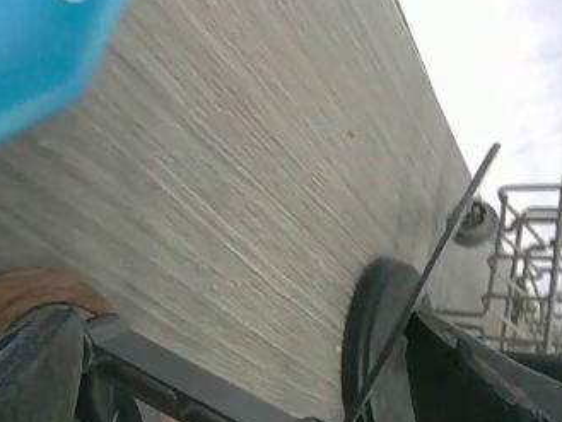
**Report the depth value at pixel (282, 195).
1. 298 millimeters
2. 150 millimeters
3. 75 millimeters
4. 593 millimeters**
1

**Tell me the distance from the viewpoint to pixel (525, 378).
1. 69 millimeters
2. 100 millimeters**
2

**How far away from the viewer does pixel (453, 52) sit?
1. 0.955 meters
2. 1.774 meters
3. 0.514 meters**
3

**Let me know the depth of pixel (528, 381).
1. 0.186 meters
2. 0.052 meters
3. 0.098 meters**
3

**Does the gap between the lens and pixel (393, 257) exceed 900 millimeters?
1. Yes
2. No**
2

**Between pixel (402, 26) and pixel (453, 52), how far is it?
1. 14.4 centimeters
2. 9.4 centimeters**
2

